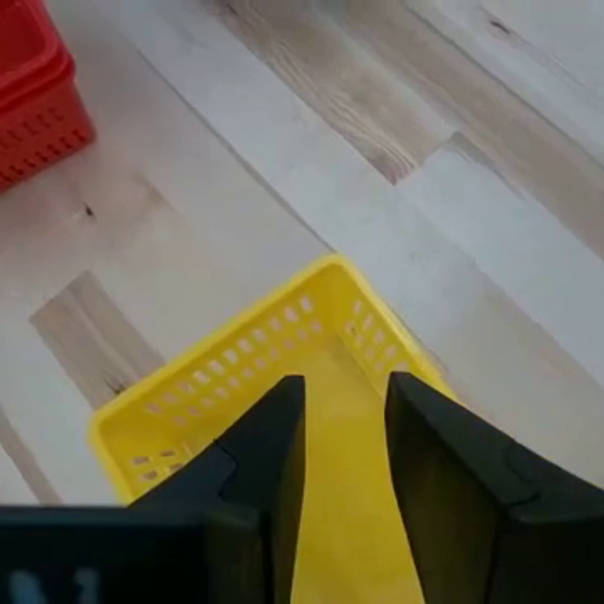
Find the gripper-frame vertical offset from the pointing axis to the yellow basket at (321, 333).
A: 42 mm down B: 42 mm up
A

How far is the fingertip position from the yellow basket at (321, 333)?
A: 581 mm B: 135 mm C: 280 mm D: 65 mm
B

